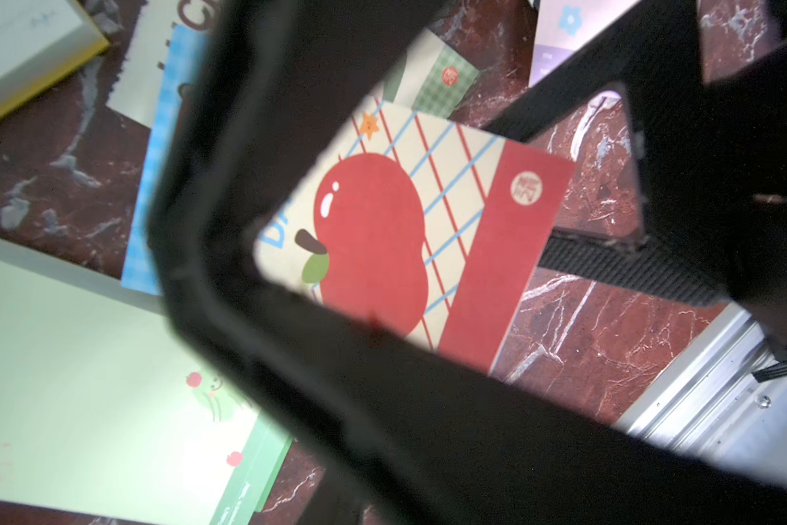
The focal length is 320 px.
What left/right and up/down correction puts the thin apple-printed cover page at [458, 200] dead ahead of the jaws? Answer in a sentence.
Depth aside, aligning with the thin apple-printed cover page at [458, 200] needs a move of 12mm right and 61mm up.
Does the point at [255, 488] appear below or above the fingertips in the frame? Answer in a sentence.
The point at [255, 488] appears below the fingertips in the frame.
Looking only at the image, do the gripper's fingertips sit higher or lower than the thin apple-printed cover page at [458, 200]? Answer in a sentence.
The gripper's fingertips are lower in the image.
